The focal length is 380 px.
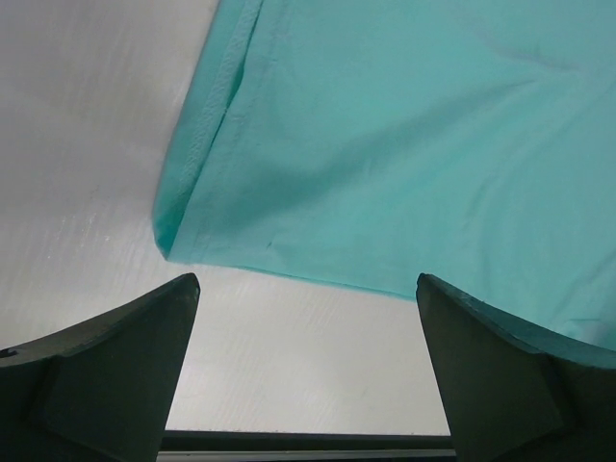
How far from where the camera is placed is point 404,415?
340mm

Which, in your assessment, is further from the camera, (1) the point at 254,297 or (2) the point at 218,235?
(1) the point at 254,297

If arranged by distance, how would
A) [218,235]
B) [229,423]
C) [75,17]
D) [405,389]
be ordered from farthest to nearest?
[405,389] > [229,423] > [218,235] > [75,17]

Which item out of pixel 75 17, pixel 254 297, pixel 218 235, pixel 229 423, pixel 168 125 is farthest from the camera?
pixel 229 423

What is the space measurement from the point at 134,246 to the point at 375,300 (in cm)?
16.0

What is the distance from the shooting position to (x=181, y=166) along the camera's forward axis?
17.7 centimetres

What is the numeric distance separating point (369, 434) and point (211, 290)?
0.706 ft

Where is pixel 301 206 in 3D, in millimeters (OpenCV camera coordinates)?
(-5, -17, 210)

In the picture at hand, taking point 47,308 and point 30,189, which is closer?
point 30,189

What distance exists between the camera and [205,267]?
0.203 metres

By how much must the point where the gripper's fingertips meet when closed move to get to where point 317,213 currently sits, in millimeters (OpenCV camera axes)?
(5, -31, 66)

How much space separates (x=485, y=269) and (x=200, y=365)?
0.225 metres

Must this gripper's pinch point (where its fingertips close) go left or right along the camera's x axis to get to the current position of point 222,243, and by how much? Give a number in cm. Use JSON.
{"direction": "left", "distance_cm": 4.3}

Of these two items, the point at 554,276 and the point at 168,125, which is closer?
the point at 168,125

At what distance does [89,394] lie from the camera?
0.076 m

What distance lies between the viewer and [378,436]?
13.30 inches

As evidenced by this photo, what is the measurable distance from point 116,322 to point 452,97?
213mm

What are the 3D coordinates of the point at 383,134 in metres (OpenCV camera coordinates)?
(0.042, -0.058, 0.214)

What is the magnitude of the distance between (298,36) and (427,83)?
0.267 ft

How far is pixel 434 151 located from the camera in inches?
9.15

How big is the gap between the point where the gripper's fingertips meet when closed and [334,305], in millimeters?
108

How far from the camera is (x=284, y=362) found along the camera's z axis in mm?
254

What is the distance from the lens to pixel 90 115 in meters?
0.156

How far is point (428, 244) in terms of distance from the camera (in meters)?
0.263

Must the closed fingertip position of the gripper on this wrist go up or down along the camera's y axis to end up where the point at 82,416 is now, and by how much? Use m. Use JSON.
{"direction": "down", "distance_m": 0.018}

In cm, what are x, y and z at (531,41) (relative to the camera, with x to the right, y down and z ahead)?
(13.7, -12.1, 23.1)

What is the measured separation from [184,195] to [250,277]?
62mm
